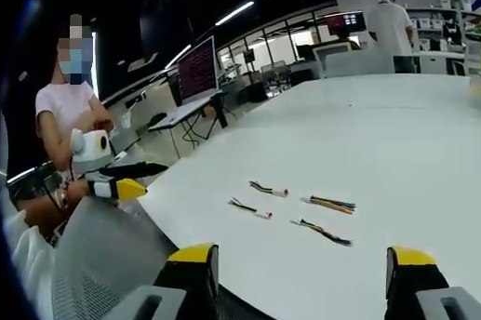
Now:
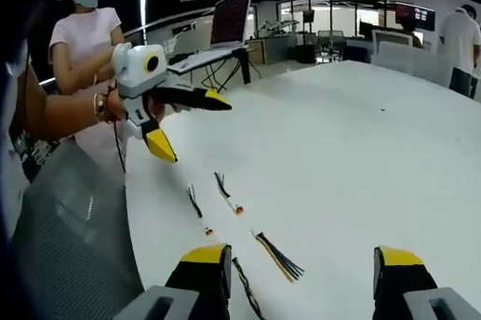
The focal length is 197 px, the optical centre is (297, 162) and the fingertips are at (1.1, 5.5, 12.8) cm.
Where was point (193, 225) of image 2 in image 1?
[251, 218]
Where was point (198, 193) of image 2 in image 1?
[242, 199]
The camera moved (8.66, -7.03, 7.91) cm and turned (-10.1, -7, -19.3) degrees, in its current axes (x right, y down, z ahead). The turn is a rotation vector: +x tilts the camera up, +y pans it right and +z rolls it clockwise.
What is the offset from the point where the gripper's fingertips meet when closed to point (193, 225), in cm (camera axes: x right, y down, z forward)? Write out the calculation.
Match in image 1: (251, 218)
Lens distortion: too large to triangulate
Depth ≈ 22.4 cm
Right of the camera ≈ -13.9 cm
Down from the camera ≈ 8.4 cm
From the fingertips = (right, down, depth) - fingertips = (-13.9, 8.4, 22.4) - (1.1, 5.5, 12.8) = (-15.0, 2.9, 9.6) cm
Is that point where the fingertips would close? no
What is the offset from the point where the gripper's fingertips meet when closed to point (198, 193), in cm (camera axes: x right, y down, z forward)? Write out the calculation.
Match in image 1: (242, 199)
Lens distortion: too large to triangulate
Depth ≈ 27.0 cm
Right of the camera ≈ -15.1 cm
Down from the camera ≈ 4.7 cm
From the fingertips = (right, down, depth) - fingertips = (-15.1, 4.7, 27.0) - (1.1, 5.5, 12.8) = (-16.2, -0.8, 14.2) cm
Is that point where the fingertips would close? no
